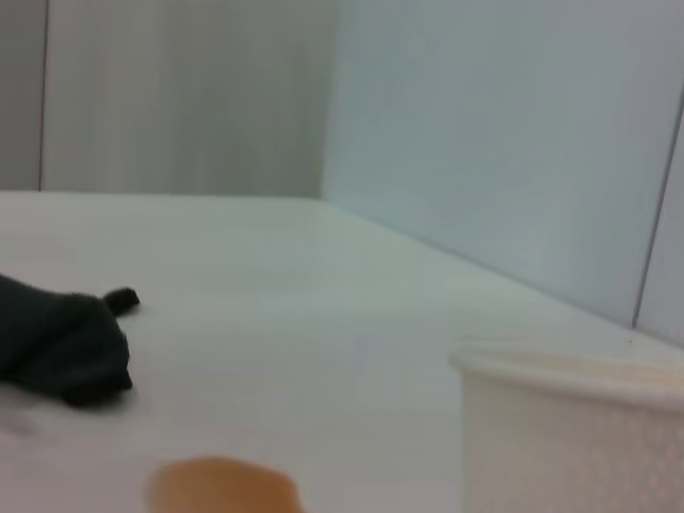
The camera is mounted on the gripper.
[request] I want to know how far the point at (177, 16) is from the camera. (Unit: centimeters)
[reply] ~136.3 centimeters
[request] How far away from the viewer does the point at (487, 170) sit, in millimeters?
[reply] ~662 millimeters
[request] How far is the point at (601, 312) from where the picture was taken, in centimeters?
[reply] ~58.4 centimeters
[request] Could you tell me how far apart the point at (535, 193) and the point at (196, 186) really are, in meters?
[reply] ~0.811 meters
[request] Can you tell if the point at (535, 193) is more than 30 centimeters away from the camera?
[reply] yes
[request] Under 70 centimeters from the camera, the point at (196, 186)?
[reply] no
